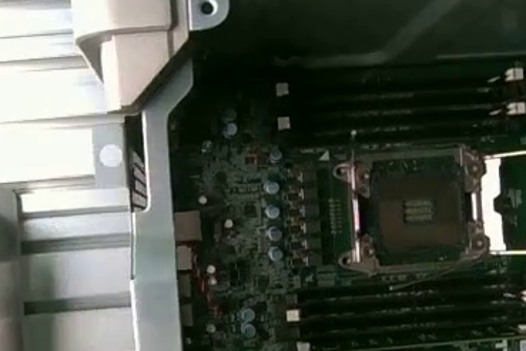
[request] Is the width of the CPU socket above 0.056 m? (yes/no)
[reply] yes
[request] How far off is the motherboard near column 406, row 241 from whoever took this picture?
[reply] about 0.35 m
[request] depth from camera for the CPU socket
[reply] about 0.35 m
